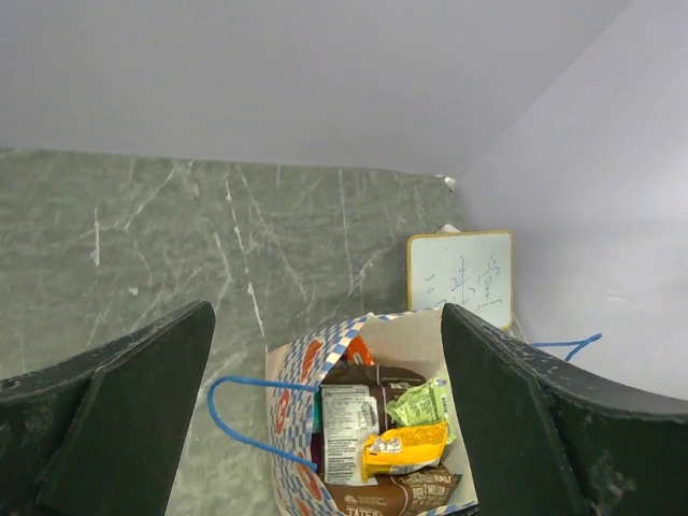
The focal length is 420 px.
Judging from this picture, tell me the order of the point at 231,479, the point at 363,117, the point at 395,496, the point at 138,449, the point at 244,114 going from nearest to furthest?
the point at 138,449 → the point at 395,496 → the point at 231,479 → the point at 244,114 → the point at 363,117

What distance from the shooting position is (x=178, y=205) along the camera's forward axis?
2.410ft

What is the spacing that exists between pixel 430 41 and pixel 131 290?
0.642 metres

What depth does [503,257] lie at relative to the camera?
2.905ft

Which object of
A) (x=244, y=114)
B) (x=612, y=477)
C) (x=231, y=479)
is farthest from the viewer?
(x=244, y=114)

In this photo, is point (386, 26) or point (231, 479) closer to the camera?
point (231, 479)

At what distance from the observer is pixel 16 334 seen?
532 mm

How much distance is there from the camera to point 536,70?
866 millimetres

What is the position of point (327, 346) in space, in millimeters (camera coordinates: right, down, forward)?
(-16, 91, 446)

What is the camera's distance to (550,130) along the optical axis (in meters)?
0.920

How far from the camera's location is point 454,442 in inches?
22.69

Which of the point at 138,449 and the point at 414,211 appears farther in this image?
the point at 414,211

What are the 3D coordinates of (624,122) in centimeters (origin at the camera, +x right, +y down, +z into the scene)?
(53.4, -26.4, 79.0)

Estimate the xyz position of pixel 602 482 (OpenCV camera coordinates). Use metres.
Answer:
(0.039, 0.033, 0.062)

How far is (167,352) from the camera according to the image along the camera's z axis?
0.381 ft

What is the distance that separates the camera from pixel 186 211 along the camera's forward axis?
735mm

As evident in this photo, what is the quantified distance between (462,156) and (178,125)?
27.23 inches

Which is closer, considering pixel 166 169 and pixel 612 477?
pixel 612 477

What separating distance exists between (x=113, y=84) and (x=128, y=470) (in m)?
0.687

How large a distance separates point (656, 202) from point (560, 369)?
84.9 cm

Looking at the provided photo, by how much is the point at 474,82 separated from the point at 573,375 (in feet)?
2.898

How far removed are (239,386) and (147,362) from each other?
0.549 m

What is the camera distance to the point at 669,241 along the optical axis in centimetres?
73.7
